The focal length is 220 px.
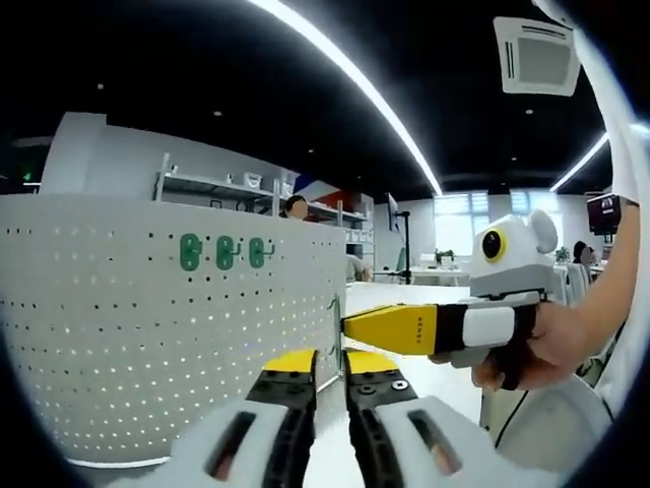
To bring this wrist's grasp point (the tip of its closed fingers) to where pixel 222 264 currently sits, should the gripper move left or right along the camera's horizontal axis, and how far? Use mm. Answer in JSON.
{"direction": "left", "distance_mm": 135}

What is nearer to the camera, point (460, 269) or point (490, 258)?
point (490, 258)

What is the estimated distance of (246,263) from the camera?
0.29m

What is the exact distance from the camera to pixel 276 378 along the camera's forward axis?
0.245ft

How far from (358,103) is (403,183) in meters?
3.06

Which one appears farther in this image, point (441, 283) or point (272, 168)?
point (441, 283)

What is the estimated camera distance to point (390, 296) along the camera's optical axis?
143.9cm

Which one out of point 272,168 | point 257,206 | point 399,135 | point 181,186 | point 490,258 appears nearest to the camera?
point 490,258

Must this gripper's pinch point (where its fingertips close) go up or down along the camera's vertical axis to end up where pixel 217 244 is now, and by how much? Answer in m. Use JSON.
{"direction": "up", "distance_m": 0.055}

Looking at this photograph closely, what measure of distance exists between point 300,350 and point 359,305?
89.9 cm

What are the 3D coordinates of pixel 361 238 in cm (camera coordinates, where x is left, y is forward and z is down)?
(-62.0, 402.6, -18.1)

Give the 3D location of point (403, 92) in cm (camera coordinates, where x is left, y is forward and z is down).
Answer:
(-89.9, 194.7, -185.4)

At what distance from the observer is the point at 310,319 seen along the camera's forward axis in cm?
39.5

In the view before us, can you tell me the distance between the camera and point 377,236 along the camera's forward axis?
5666 millimetres

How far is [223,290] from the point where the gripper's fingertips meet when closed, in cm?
19.0

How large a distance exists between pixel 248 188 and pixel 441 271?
9.811 feet

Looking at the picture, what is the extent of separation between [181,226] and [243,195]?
2.74 meters

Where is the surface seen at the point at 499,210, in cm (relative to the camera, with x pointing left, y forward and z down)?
(-461.4, 438.3, -99.9)

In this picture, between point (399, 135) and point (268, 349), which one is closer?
point (268, 349)

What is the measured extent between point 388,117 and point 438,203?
3.94m

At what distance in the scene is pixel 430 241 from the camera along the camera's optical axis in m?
5.32

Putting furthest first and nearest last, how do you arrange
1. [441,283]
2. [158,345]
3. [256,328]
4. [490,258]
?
[441,283], [256,328], [158,345], [490,258]

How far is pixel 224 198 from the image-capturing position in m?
2.70

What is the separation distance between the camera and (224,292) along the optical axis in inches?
10.18

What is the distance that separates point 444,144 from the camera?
3.04m

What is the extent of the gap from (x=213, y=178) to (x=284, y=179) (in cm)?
104.1

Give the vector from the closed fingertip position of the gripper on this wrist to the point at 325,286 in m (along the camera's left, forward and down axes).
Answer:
(0.003, 0.311, 0.027)
